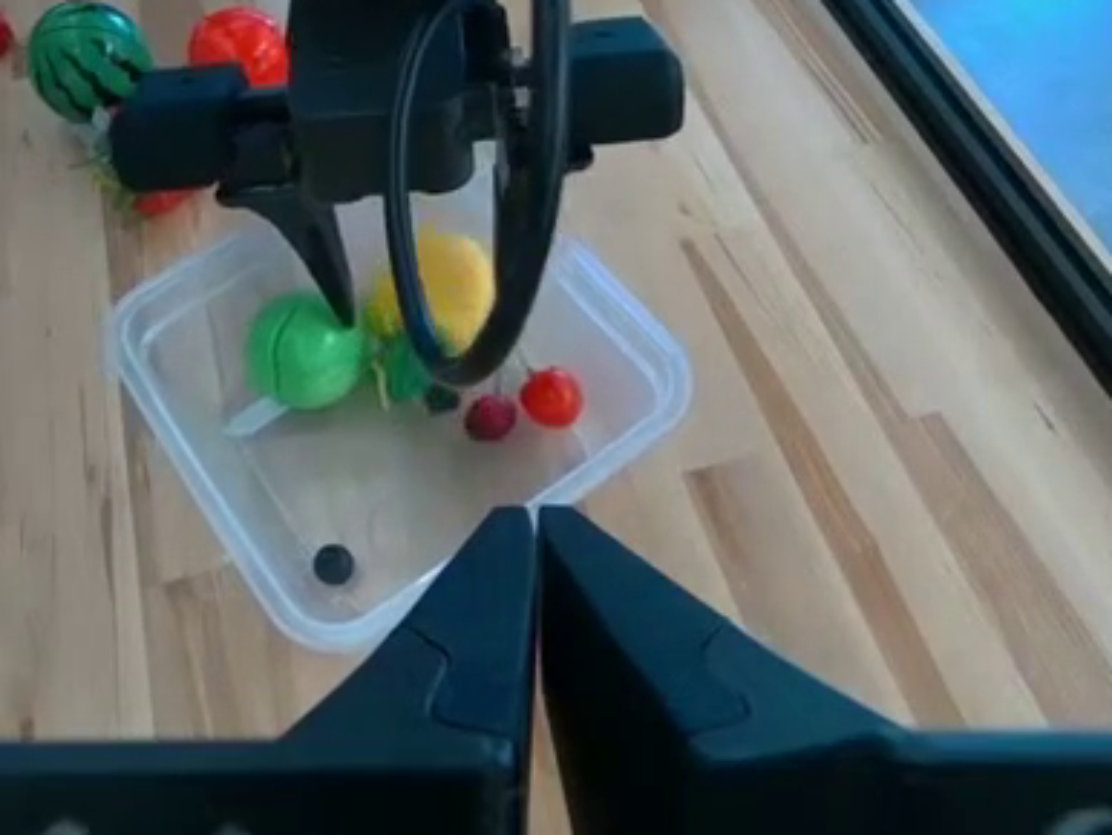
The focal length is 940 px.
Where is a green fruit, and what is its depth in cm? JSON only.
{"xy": [84, 50], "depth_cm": 45.7}
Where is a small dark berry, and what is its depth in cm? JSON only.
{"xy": [335, 565], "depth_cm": 36.4}
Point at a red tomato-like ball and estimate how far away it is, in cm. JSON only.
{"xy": [240, 35], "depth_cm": 47.3}
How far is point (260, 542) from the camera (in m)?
0.382
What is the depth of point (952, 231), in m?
0.439
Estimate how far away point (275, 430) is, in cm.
40.5
